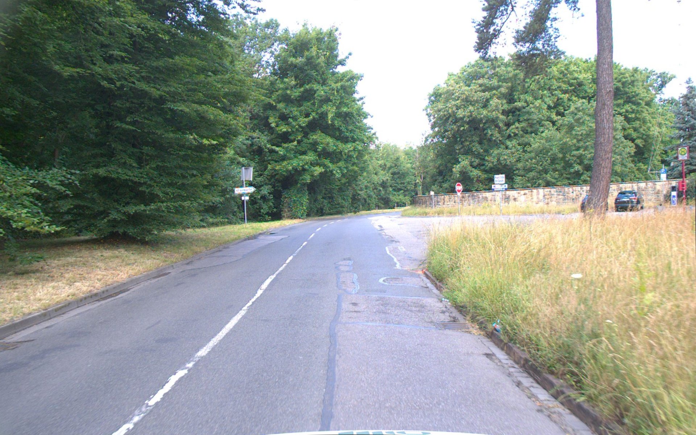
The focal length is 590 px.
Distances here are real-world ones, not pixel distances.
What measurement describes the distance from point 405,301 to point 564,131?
6831 centimetres

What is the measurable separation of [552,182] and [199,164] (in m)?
53.8

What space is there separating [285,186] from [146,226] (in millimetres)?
49107

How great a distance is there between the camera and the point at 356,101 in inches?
2408

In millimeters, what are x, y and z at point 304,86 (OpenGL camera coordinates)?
(-4559, 11255, -54285)

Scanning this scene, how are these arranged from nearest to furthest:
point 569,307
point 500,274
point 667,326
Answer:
point 667,326 < point 569,307 < point 500,274

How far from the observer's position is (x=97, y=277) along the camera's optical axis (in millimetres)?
12583

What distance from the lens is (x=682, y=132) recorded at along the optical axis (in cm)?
5291

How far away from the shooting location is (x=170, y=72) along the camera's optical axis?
1840 centimetres

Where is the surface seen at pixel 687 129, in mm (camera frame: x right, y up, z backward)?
(30311, 7294, -53192)

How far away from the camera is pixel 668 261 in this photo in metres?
6.63

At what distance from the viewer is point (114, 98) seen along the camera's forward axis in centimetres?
1969

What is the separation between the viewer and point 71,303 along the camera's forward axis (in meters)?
10.3

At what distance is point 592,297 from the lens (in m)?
4.98

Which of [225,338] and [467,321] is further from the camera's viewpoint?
[467,321]

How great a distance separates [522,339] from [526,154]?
65.6 m

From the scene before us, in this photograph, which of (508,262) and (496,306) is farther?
(508,262)

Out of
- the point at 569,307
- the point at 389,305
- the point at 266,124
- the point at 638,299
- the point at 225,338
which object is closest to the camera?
the point at 638,299

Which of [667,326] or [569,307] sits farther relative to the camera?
[569,307]

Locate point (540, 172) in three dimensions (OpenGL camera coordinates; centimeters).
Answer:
(2155, 458, -6756)

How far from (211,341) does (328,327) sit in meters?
1.46

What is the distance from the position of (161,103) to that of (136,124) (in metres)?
1.60

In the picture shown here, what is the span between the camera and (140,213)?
68.2 ft
